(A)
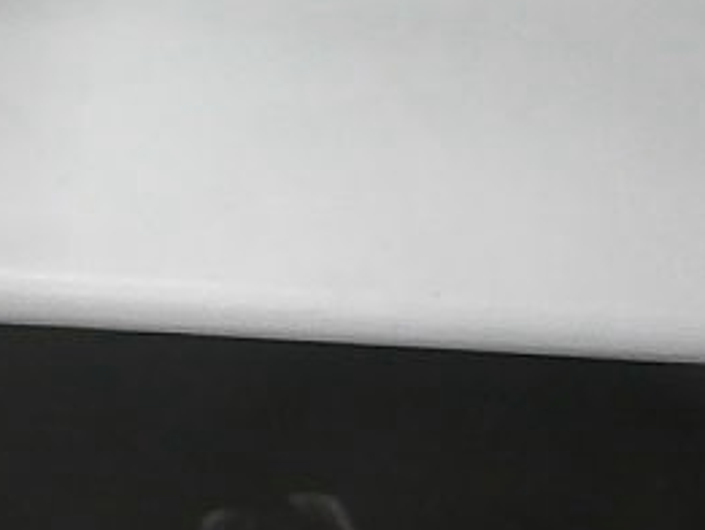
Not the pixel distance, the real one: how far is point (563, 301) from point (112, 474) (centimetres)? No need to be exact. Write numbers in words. Seventy-one centimetres.
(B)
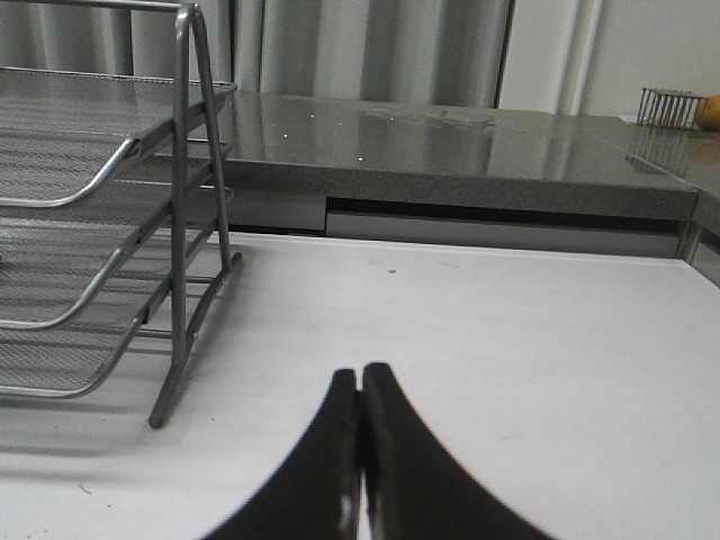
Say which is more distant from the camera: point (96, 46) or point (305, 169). Point (96, 46).
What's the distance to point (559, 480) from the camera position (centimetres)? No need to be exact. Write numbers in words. Thirty-six centimetres.
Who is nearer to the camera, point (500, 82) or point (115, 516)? Point (115, 516).
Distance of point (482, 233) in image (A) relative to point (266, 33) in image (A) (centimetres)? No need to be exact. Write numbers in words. Nine centimetres.
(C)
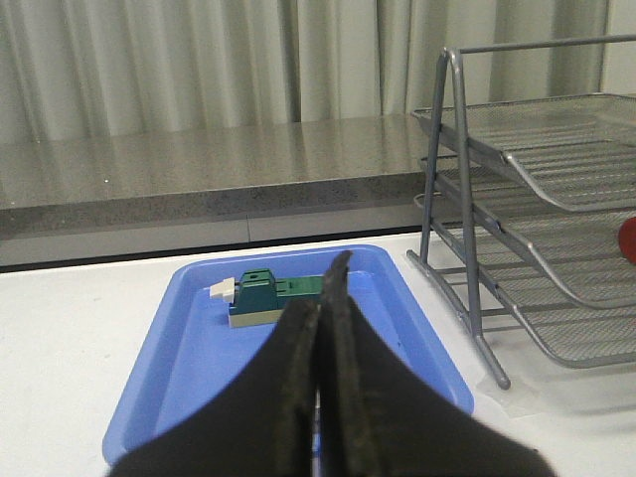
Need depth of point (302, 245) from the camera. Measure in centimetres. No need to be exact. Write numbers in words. Seventy-three centimetres.
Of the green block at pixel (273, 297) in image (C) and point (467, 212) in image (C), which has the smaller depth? Point (467, 212) in image (C).
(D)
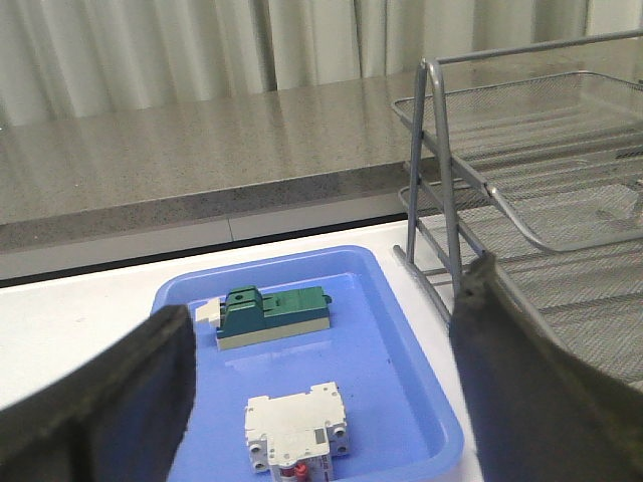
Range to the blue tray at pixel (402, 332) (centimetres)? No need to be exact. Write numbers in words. Forty-seven centimetres.
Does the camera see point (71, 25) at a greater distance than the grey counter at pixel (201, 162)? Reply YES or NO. YES.
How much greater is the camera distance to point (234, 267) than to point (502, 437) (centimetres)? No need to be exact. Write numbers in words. Fifty-two centimetres.
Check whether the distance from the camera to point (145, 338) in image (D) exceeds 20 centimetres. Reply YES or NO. NO.
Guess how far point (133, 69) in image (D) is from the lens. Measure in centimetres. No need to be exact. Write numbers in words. One hundred fifteen centimetres.
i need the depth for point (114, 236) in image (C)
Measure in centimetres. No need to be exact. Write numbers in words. Seventy-one centimetres.
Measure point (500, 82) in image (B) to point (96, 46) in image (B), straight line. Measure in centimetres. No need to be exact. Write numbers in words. Eighty-nine centimetres.
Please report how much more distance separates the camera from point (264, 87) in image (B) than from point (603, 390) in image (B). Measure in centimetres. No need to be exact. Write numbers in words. Seventy-eight centimetres.
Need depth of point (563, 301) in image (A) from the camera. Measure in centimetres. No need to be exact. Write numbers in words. Thirty-eight centimetres.
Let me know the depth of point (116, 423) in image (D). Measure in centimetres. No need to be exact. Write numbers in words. Eight centimetres.
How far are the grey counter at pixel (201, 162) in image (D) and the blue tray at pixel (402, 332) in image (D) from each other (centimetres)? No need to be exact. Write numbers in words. Forty-seven centimetres.
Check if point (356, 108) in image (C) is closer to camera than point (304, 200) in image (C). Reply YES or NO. NO.
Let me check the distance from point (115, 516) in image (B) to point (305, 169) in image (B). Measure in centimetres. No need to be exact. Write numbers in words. Forty-four centimetres.
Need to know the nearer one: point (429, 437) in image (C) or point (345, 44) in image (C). Point (429, 437) in image (C).
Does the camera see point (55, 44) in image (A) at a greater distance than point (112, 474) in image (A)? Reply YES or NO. NO.
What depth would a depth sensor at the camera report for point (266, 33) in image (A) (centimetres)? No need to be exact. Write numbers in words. Forty-one centimetres.
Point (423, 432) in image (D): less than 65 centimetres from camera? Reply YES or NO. YES.
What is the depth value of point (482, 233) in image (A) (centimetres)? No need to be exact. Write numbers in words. Thirty-nine centimetres.
